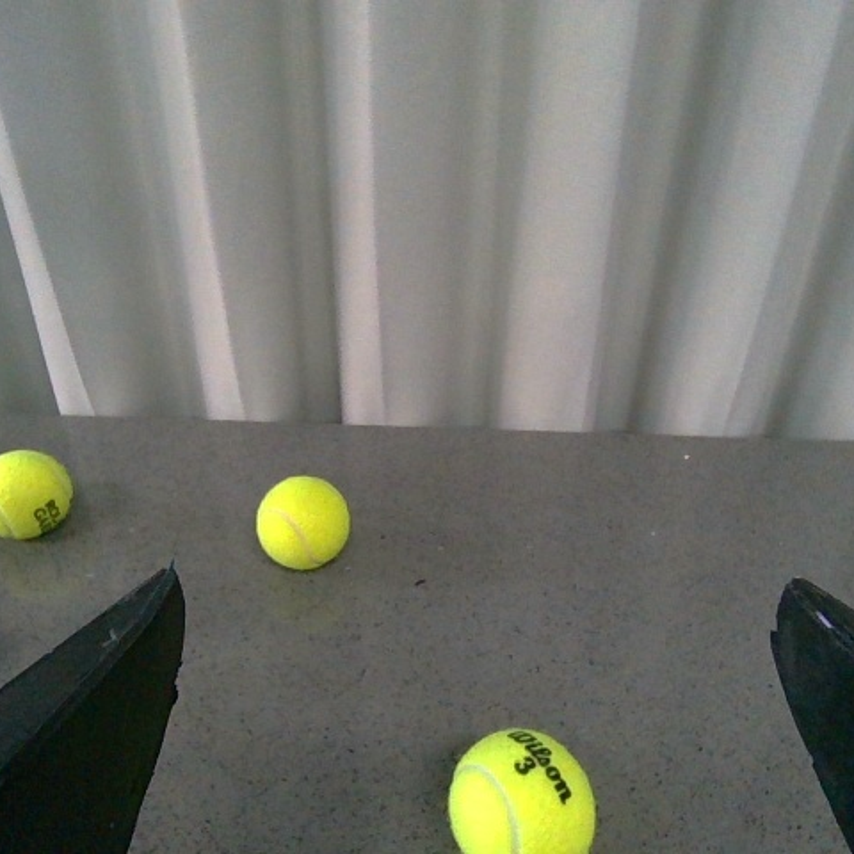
Q1. hmm, the tennis ball at (522,799)... left of my hand or right?
a. left
b. right
A1. b

Q2. Determine the axial distance between the fingertips and the tennis ball at (522,799).
a. 0.200 metres
b. 0.064 metres
c. 0.113 metres
d. 0.036 metres
A2. c

Q3. From the wrist camera's point of view, how high or low is the tennis ball at (522,799) relative to the gripper's aim?
a. 0.226 metres up
b. 0.226 metres down
A3. b

